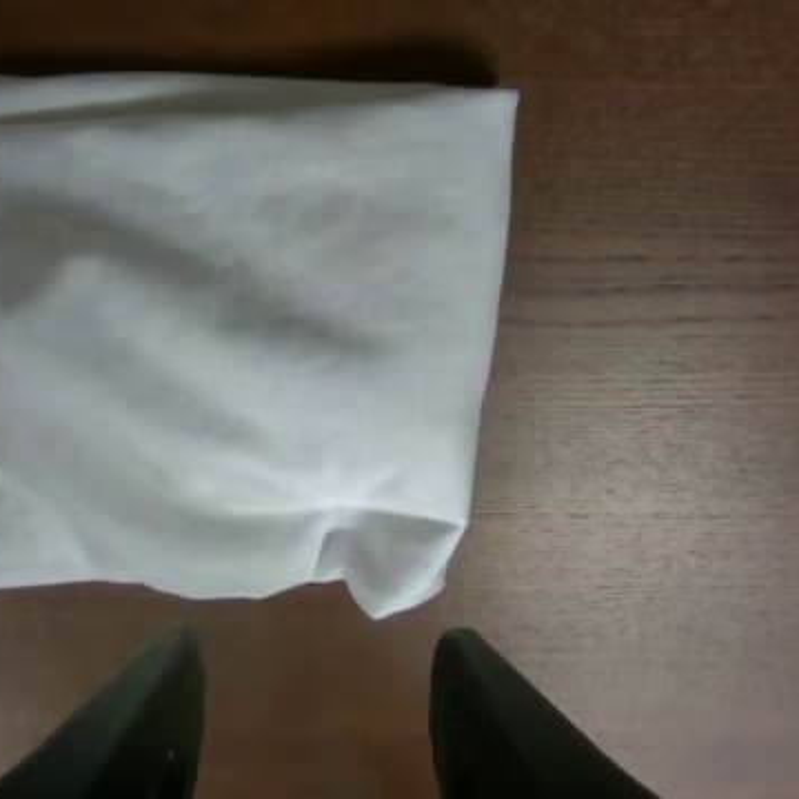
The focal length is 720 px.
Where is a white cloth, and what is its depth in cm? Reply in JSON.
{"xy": [116, 289], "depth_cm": 19.8}
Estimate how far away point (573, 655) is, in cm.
28.3
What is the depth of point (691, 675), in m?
0.289
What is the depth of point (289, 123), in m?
0.189
